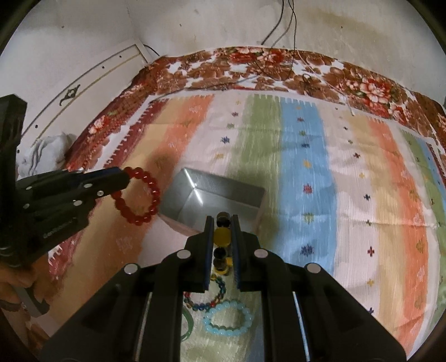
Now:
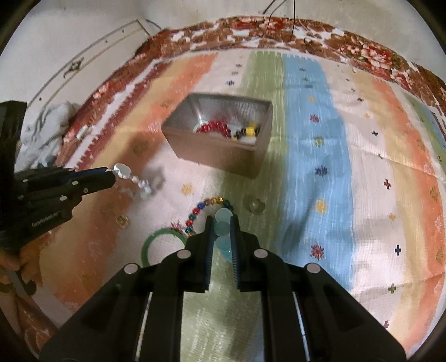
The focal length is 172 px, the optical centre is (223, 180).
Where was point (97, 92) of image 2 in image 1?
[93, 126]
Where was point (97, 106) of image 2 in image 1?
[92, 144]
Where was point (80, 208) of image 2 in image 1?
[84, 262]
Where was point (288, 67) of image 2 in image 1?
[285, 117]
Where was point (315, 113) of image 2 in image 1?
[309, 182]
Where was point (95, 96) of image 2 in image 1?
[90, 130]
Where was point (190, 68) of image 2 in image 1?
[185, 113]
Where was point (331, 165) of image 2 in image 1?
[317, 244]
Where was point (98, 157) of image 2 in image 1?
[96, 211]
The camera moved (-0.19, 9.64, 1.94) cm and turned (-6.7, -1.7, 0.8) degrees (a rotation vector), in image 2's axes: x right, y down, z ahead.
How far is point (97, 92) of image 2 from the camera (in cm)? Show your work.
Same point in image 1: (93, 126)
Lens distortion: too large to triangulate
Depth ≈ 53.4 cm
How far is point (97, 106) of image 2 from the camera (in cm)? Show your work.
Same point in image 1: (92, 144)
Lens distortion: too large to triangulate
Depth ≈ 47.6 cm
